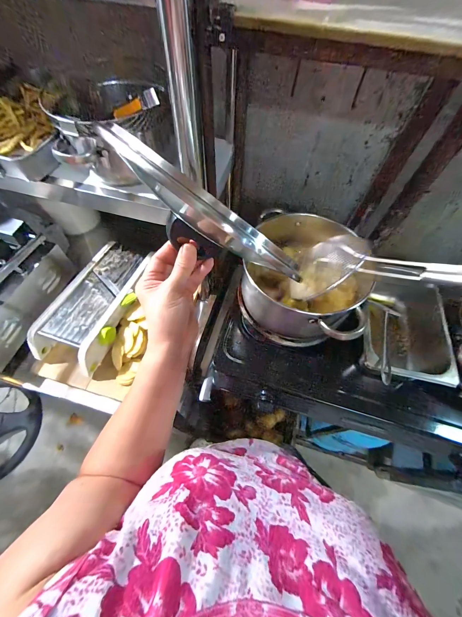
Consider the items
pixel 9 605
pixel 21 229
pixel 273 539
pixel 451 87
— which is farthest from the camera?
pixel 21 229

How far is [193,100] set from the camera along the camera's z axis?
314 millimetres

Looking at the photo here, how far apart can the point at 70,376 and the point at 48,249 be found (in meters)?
0.309

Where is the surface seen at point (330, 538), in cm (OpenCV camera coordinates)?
(8.6, 19.8, 21.8)

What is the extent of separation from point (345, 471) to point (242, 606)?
120.6 centimetres

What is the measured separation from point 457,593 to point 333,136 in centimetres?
151.8

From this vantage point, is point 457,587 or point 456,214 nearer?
point 456,214

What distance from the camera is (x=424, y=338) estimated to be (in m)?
0.533

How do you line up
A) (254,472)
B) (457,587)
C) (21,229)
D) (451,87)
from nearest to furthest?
1. (254,472)
2. (451,87)
3. (21,229)
4. (457,587)

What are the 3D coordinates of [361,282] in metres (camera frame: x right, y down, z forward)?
(0.280, -0.055, 0.542)

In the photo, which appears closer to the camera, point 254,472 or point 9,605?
point 9,605

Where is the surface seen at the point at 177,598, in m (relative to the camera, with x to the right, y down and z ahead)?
(-0.034, 0.181, 0.157)

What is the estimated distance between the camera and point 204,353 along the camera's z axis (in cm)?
70.0

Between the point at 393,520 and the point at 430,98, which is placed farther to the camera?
the point at 393,520

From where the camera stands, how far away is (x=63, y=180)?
20.59 inches

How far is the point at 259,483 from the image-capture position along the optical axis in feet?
0.829

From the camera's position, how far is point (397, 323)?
610 millimetres

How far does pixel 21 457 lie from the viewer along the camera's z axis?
1.118 meters

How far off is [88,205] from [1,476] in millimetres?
1227

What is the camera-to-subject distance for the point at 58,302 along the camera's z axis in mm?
585

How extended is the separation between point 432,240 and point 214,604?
0.882 meters

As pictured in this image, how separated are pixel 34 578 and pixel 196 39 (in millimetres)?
484

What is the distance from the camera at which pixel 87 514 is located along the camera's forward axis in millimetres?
221
